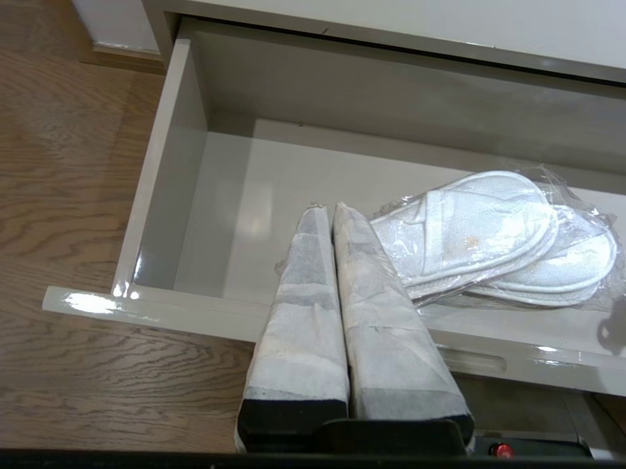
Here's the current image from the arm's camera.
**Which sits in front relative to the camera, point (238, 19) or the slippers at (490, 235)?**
point (238, 19)

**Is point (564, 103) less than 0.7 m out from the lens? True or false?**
true

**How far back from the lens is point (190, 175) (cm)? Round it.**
53 cm

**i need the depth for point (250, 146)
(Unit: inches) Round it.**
23 in

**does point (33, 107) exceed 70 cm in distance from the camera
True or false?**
true

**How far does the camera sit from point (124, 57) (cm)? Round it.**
105 cm

